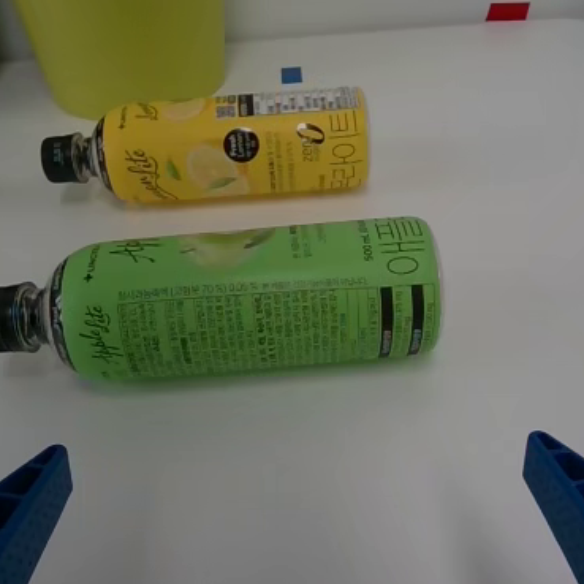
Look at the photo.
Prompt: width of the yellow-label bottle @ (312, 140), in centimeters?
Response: Roughly 5.9 cm

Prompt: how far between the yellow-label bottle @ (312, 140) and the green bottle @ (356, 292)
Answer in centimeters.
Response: Roughly 14.7 cm

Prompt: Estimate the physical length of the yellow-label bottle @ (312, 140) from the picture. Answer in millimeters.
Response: Roughly 202 mm

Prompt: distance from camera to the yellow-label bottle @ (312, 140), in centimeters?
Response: Roughly 37.1 cm

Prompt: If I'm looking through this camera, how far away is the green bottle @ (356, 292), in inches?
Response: Roughly 10.0 in

